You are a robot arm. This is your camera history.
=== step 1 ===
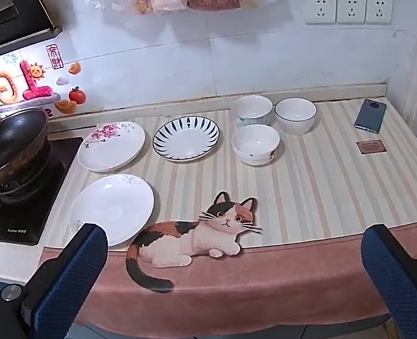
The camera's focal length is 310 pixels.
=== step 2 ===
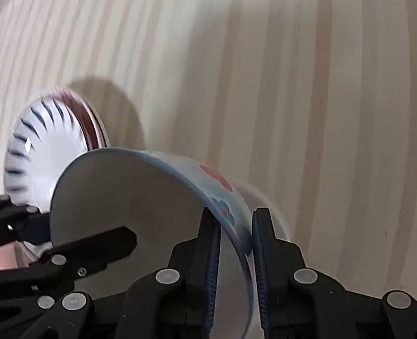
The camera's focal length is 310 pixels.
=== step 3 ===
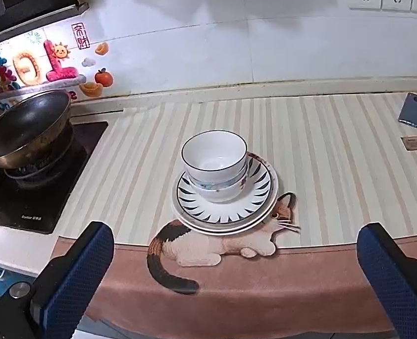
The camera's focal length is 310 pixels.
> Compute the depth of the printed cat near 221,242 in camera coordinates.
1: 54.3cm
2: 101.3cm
1
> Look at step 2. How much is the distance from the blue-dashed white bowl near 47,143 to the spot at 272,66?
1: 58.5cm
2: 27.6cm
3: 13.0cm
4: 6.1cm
2
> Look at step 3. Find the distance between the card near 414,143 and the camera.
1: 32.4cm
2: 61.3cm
2
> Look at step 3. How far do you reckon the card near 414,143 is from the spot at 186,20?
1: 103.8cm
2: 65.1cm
2
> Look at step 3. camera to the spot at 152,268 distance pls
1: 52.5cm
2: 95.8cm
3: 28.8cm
1
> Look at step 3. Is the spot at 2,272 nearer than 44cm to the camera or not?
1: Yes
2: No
2
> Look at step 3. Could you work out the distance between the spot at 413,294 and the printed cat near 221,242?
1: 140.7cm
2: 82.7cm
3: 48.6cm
3
